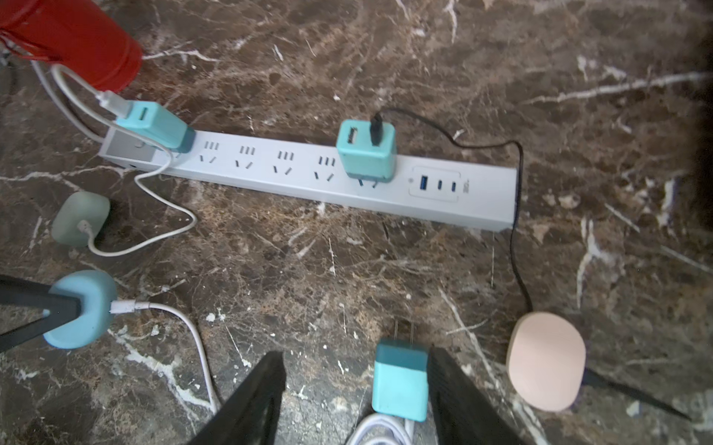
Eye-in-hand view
- Which side of the frame, right or left, would you cut away to lose the teal charger plug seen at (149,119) while keeping the grey power strip?
- Left.
- If the camera were pointing due south, would the grey power strip be east or west of the teal charger plug?
- West.
